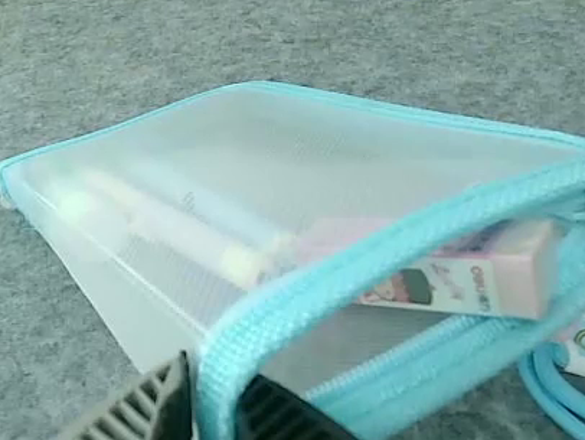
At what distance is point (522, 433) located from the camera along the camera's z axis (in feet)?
0.65

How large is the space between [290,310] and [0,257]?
7.30 inches

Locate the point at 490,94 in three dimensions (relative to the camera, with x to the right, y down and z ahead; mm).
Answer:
(90, -57, 308)

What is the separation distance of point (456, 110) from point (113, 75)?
0.572 feet

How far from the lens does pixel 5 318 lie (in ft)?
0.78

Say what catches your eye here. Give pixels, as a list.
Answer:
- pink boxed eraser (481, 283)
- pouch (280, 191)

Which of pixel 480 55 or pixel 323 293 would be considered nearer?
pixel 323 293

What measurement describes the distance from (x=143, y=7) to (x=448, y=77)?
0.18 meters

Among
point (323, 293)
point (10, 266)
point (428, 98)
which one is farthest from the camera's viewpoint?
point (428, 98)

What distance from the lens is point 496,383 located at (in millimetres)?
208

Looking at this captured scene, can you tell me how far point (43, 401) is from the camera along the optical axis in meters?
0.21

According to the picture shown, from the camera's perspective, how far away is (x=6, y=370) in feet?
0.73

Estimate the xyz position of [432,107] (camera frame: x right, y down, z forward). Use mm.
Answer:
(64, -51, 305)

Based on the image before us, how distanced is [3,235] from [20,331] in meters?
0.05

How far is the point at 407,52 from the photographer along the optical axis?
33.5cm

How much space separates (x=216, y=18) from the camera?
37.3 centimetres

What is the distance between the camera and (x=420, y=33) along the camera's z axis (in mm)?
346

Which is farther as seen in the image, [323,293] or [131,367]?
[131,367]
